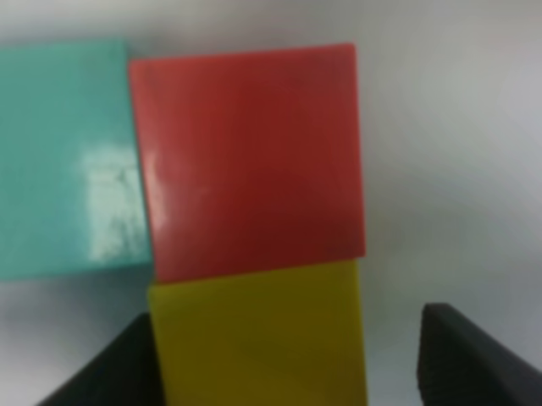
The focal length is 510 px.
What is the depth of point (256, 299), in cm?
9.9
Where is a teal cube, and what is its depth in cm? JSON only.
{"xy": [69, 156], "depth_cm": 9.8}
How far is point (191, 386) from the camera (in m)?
0.10
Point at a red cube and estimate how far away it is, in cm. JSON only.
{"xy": [250, 156], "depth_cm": 9.6}
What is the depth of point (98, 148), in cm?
9.7
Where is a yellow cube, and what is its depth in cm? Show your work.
Location: (258, 334)
Edge pixels: (157, 348), (362, 332)
Span in the image = √((362 − 157)² + (348 − 332)²) = 206 px
True span ≈ 4.0 cm
Distance = focal length × true span ÷ span in the image = 510 × 4.0 ÷ 206 = 9.9 cm
